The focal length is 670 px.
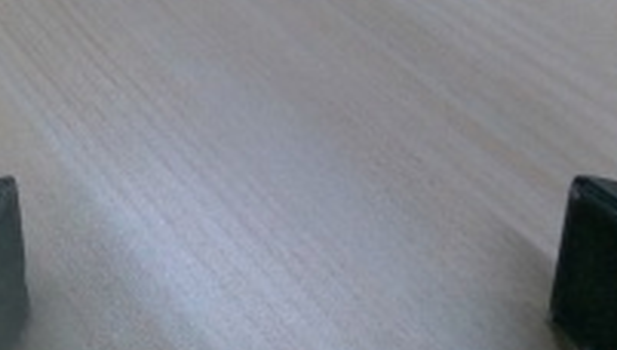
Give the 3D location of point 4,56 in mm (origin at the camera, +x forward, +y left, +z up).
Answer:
(120, 57, 22)

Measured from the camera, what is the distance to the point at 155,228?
10.7 cm

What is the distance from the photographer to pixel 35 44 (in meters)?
0.122

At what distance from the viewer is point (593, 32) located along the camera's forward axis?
0.442ft

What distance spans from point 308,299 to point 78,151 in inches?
1.84

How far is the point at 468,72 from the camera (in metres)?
0.127

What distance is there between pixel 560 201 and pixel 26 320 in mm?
88

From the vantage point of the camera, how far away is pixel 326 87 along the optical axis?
12.3cm

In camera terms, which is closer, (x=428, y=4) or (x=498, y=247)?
(x=498, y=247)

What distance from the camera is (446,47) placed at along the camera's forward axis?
0.130 meters

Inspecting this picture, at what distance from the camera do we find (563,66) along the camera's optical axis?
0.130m

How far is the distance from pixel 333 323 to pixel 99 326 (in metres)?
0.035

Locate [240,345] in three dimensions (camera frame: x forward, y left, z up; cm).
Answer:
(9.9, 1.0, -2.5)

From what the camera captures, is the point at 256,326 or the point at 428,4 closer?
the point at 256,326

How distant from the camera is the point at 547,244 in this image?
11.2 cm

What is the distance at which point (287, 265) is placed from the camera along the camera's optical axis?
10.6 centimetres

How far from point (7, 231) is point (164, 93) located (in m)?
0.046

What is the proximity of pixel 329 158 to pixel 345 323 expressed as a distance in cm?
2.9

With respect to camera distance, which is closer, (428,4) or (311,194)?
(311,194)

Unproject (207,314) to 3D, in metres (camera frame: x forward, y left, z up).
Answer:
(0.101, 0.016, -0.021)

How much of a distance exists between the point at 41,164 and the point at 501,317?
3.09 inches
